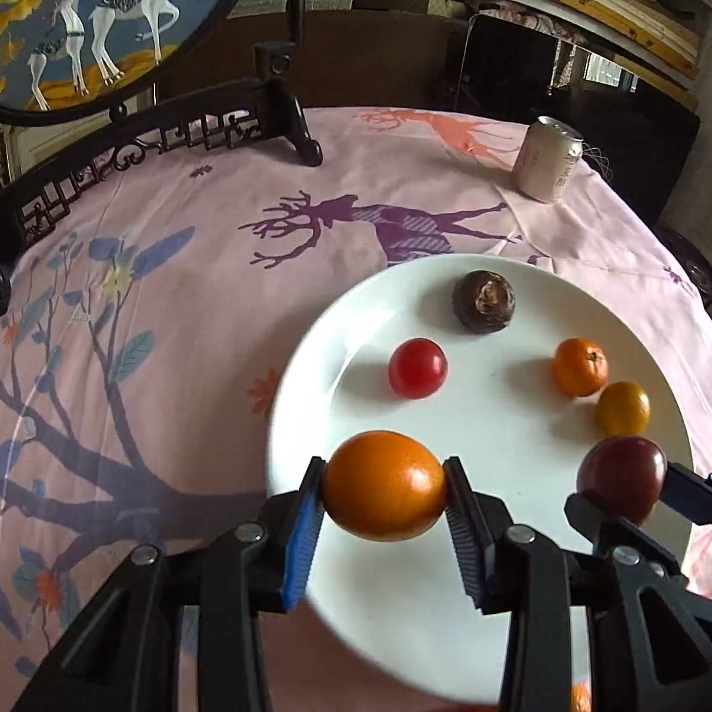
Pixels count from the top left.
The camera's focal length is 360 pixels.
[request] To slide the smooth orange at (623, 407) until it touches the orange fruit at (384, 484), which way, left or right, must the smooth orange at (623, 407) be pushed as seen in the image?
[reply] left
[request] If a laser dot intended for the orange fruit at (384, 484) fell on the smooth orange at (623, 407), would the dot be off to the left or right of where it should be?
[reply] right
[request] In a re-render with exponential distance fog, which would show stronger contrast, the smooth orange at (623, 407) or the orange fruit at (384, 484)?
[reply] the orange fruit
